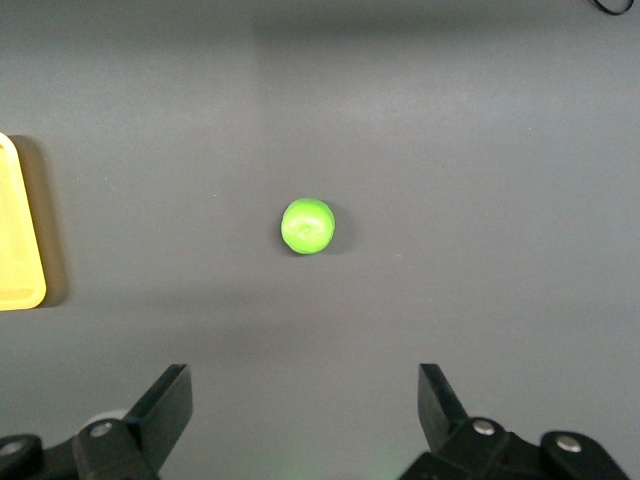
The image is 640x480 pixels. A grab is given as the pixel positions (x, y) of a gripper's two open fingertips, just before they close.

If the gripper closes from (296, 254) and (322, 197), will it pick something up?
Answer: Yes

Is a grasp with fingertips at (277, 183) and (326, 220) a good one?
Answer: No

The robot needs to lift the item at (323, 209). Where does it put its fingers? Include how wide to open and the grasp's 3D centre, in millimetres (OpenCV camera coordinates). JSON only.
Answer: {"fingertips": [[277, 216], [338, 235]], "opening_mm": 90, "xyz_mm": [-20, -22, 549]}

